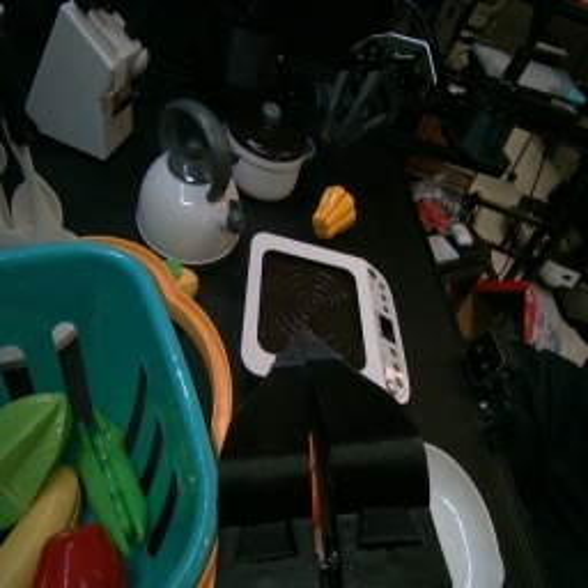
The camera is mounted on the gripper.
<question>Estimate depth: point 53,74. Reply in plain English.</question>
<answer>Maybe 16.3 in.</answer>
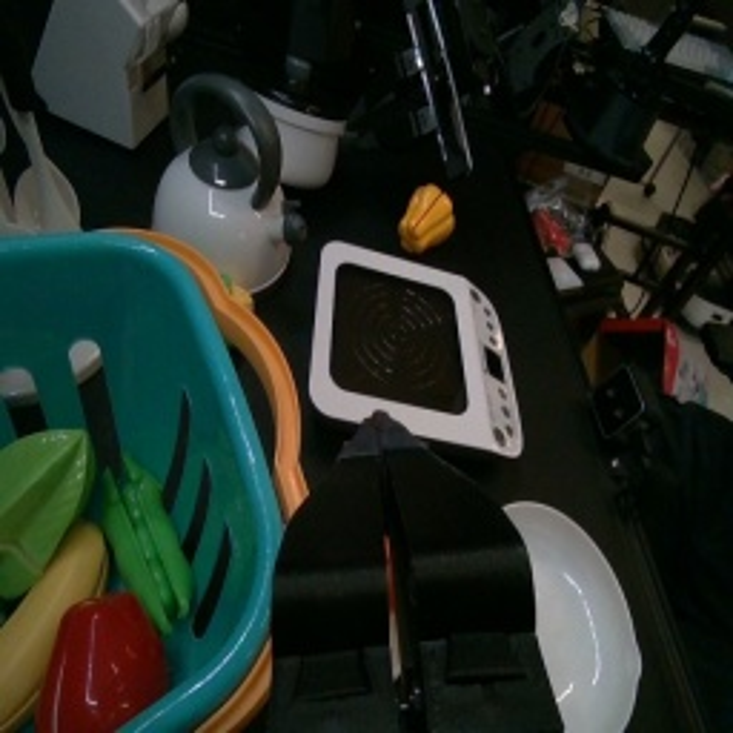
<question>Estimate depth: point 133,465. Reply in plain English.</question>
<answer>Maybe 10.2 in.</answer>
